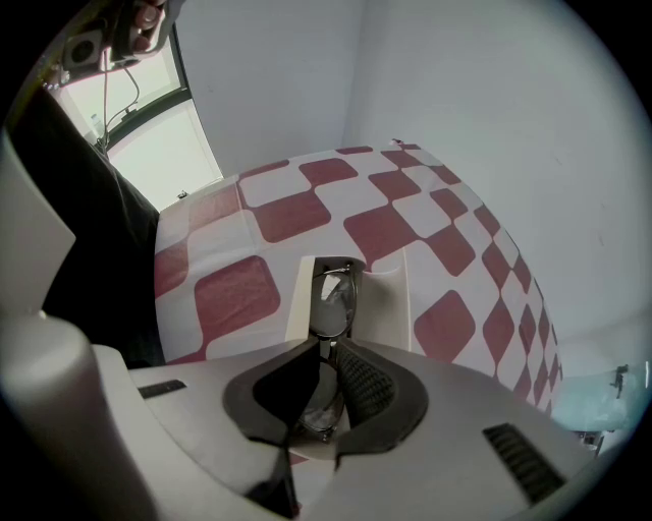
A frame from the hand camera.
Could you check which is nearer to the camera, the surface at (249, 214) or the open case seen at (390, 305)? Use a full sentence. Between the surface at (249, 214) and the open case seen at (390, 305), the one that comes first in depth is the open case seen at (390, 305).
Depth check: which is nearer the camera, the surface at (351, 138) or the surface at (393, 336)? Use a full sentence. Of the surface at (351, 138) and the surface at (393, 336), nearest the camera position is the surface at (393, 336).
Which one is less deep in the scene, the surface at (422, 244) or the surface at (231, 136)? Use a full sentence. Comparing how far the surface at (422, 244) and the surface at (231, 136) are from the camera, the nearer is the surface at (422, 244).
